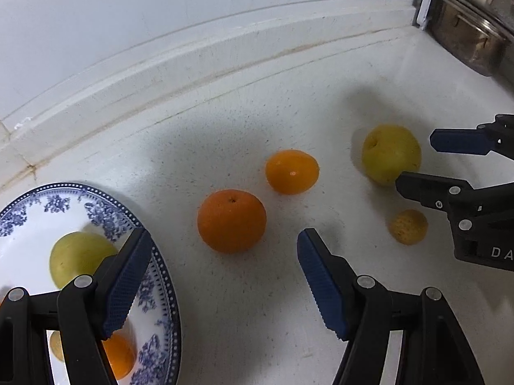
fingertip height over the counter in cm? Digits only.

2.9

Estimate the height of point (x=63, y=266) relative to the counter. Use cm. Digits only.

4.2

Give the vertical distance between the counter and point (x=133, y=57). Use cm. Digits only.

5.2

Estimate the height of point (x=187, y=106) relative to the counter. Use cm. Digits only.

0.0

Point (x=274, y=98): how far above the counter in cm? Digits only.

0.0

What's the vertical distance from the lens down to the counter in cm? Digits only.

15.4

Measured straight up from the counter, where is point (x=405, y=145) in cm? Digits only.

4.2

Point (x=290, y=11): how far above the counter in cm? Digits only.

5.4

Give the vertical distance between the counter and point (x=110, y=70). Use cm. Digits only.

5.0

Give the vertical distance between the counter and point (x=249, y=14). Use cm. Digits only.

5.9

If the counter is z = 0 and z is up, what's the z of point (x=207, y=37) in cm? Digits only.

4.7

